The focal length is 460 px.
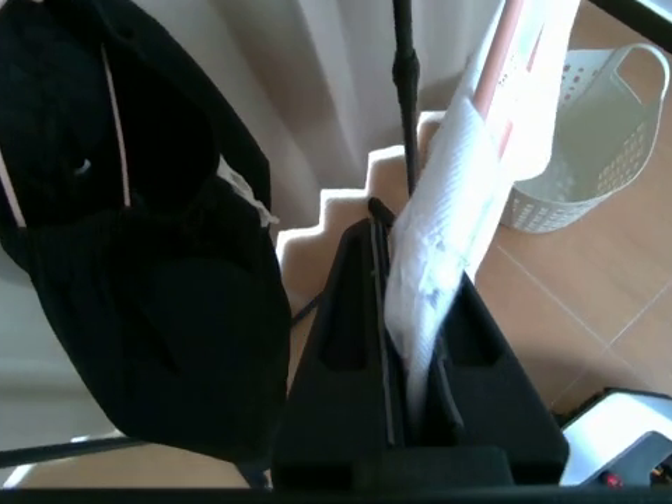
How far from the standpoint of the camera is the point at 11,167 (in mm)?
294

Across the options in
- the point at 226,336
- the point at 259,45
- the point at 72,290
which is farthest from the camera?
the point at 259,45

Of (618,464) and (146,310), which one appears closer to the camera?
(146,310)

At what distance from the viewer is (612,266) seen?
3.985 feet

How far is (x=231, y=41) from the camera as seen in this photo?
0.720m

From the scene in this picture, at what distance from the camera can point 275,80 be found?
0.839 metres

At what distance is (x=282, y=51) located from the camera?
789mm

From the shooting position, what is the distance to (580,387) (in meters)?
1.144

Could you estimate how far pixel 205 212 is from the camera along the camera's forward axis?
1.258ft

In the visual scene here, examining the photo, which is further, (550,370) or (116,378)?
(550,370)

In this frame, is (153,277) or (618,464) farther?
(618,464)

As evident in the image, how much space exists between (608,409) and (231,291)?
857 millimetres

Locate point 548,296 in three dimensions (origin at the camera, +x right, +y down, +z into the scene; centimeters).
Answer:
(58.8, 12.1, 122.9)

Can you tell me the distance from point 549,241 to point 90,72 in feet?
3.987

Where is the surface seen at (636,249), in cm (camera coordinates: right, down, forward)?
(83.3, -0.6, 121.3)

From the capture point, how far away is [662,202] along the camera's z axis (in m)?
1.236

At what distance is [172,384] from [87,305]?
0.089 meters

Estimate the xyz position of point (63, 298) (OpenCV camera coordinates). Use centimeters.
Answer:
(-15.8, 2.7, 27.2)

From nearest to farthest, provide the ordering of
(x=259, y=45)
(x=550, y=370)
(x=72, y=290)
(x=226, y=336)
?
1. (x=72, y=290)
2. (x=226, y=336)
3. (x=259, y=45)
4. (x=550, y=370)

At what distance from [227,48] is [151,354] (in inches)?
22.04

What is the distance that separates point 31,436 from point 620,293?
158.7 centimetres

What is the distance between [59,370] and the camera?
103.3 centimetres

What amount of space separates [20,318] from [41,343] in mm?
119
